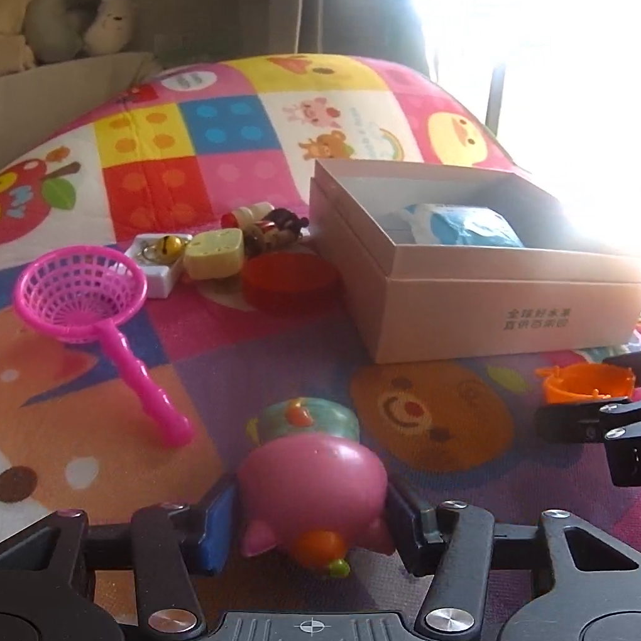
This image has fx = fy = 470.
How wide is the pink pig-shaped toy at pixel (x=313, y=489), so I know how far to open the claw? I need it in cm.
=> Roughly 4 centimeters.
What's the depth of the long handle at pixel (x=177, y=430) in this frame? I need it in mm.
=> About 200 millimeters from the camera.
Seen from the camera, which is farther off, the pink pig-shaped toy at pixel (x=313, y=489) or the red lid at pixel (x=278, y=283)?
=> The red lid is further away.
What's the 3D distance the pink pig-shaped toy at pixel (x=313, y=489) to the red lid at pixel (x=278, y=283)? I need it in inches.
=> It's about 8 inches.
